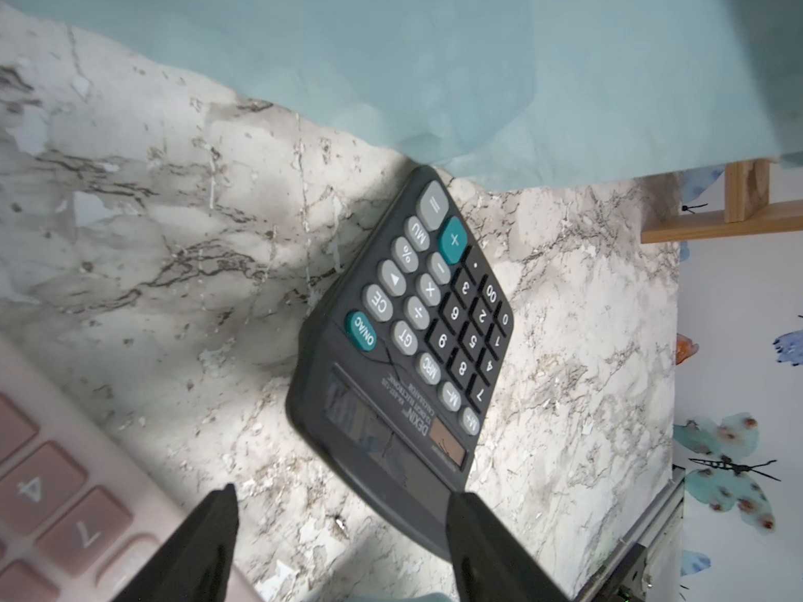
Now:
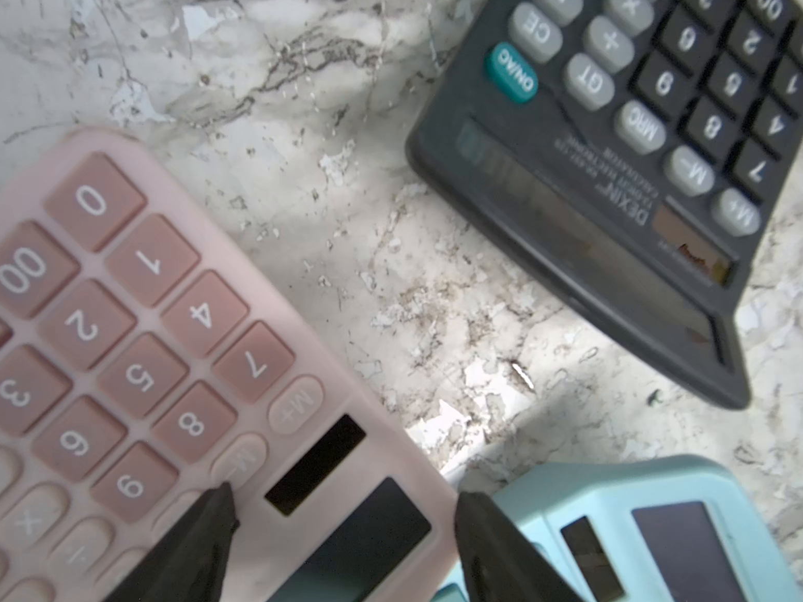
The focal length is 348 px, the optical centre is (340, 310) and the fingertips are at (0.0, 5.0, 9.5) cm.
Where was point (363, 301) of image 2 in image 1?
[220, 481]
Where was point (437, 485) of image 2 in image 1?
out of view
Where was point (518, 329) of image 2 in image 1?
[343, 490]
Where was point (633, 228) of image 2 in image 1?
[419, 438]
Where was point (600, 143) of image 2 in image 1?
[407, 380]
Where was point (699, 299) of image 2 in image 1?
[447, 482]
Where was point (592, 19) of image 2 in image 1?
[410, 298]
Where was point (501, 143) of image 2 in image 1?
[351, 384]
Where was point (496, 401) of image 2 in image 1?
[321, 551]
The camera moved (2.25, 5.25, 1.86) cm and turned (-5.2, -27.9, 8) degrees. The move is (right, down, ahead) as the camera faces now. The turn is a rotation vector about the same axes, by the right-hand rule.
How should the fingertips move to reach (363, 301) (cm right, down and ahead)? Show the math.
Same point in image 1: (220, 481)
Lens distortion: small
With the camera's turn undone = (220, 481) rotated by (5.2, 27.9, -8) degrees = (416, 441)
Shift in y = 441 − 301 = 140 px
Pixels from centre = 441 − 310 = 131 px
Depth = (focal length × move down − pixels from centre × move ahead) / shift = (348 × 5.25 − 131 × 1.86) / 140 = (1827 − 243.66) / 140 = 1583.34 / 140 = 11.3 cm
Right of the camera = (x − centre x) × depth / focal length = (363 − 340) × 11.3 / 348 = 0.7 cm
Down from the camera = (y − centre y) × depth / focal length = (301 − 310) × 11.3 / 348 = -0.3 cm
From the fingertips = (right, down, depth) − fingertips = (0.7, -0.3, 11.3) − (0.0, 5.0, 9.5) = (0.7, -5.3, 1.8) cm
If I closed now, would that point be between the fingertips? no
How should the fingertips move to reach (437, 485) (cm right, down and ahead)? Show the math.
Same point in image 1: out of view, so can't triangulate
Estimated depth ≈ 8.6 cm
Right of the camera ≈ 2.4 cm
Down from the camera ≈ 4.0 cm
From the fingertips = (right, down, depth) − fingertips = (2.4, 4.0, 8.6) − (0.0, 5.0, 9.5) = (2.4, -1.0, -0.9) cm
If I closed now, would that point be between the fingertips? maybe
